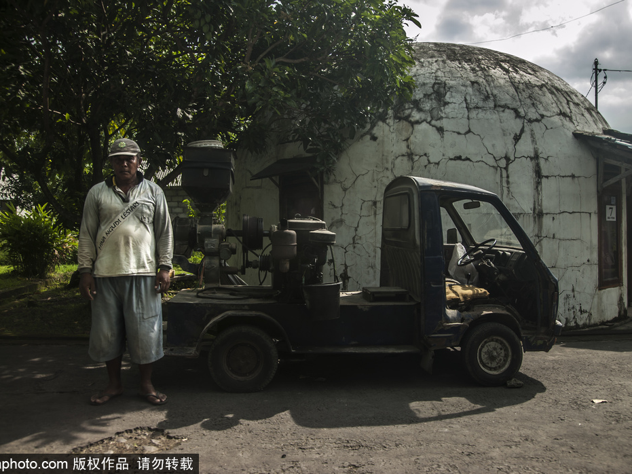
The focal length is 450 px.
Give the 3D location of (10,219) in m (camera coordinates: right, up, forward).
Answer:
(-6.81, 0.39, 10.13)

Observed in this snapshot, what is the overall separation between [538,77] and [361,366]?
235 inches

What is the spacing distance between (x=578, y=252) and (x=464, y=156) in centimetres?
232

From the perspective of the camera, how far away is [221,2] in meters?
5.21

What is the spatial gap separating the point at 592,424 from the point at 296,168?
15.5 feet

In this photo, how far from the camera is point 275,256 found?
3.97 meters

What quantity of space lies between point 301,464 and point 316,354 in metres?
1.44

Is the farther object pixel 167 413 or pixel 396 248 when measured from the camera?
pixel 396 248

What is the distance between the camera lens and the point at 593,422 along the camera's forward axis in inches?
139

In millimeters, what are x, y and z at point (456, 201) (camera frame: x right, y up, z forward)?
(1686, 428, 5429)

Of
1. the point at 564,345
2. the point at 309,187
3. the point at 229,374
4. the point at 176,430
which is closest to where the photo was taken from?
the point at 176,430

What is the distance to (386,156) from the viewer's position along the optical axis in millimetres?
6924

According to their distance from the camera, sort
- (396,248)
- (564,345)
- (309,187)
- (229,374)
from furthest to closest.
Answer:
(309,187)
(564,345)
(396,248)
(229,374)

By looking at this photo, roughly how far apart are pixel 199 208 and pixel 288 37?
2842 millimetres

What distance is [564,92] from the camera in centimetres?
774

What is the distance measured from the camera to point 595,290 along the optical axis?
710 cm

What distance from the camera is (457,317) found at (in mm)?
4243

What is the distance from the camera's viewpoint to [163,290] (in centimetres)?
370

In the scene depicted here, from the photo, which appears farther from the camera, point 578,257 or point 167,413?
point 578,257

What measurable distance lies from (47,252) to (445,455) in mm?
10253

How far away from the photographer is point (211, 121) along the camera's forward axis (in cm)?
625

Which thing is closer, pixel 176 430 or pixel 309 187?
pixel 176 430

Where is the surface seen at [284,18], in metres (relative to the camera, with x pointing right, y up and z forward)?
(-0.40, 2.74, 5.69)
